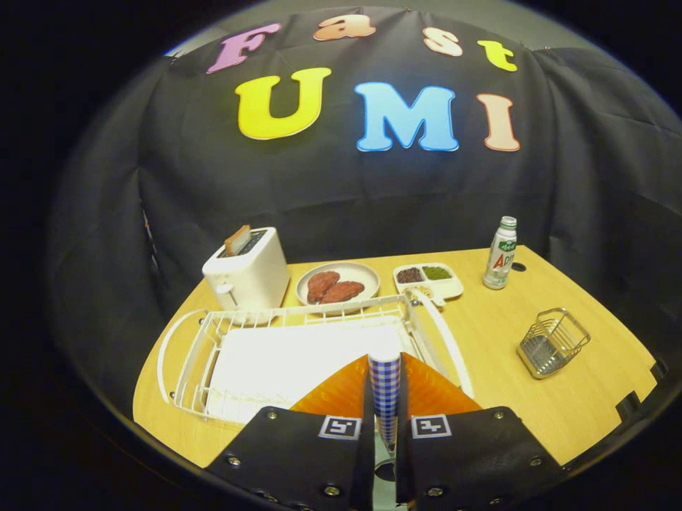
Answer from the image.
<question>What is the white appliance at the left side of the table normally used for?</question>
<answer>Toasting bread</answer>
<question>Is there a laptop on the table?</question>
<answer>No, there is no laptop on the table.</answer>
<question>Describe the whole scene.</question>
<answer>A light wooden table stands in front of a black cloth backdrop decorated with colourful letters. On it are kitchen items and food, including a toaster, dishes, a bottle, a white wire rack and a small metal basket. A gripper reaches in from the bottom, holding something with a blue and white checked pattern.</answer>
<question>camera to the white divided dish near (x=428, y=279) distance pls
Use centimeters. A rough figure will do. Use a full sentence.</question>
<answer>Looking through the camera, the white divided dish near (x=428, y=279) is about 51cm away.</answer>
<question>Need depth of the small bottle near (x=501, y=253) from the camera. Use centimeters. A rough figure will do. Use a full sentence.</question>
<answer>Seen from the camera, the small bottle near (x=501, y=253) lies at a depth of 41cm.</answer>
